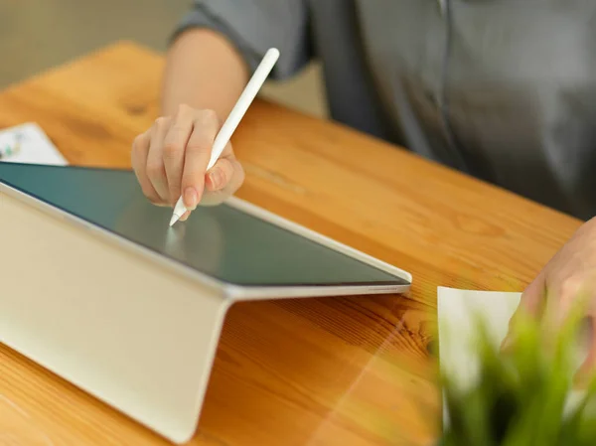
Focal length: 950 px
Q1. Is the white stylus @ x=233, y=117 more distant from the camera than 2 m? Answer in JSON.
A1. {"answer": false}

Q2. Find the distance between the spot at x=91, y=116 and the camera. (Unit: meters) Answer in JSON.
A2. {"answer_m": 0.918}

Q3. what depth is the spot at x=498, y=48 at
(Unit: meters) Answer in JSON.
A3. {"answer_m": 0.883}

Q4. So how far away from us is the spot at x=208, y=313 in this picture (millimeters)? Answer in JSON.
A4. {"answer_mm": 574}

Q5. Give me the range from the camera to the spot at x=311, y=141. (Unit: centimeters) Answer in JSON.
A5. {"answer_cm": 91.6}

